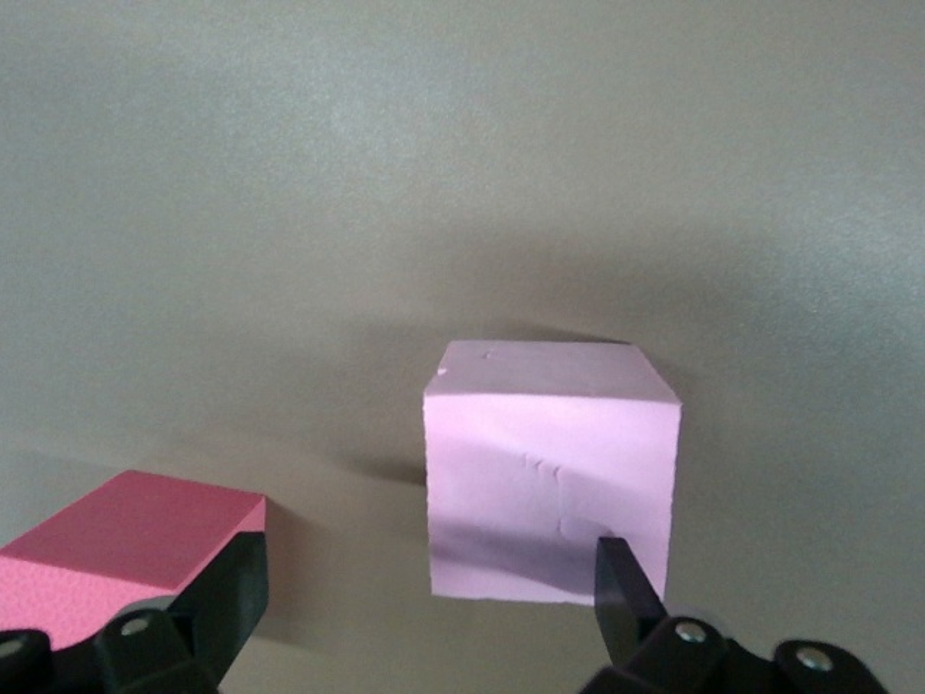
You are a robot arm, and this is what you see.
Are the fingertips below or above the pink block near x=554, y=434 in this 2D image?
below
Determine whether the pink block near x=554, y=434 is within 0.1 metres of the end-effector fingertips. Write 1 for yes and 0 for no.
1
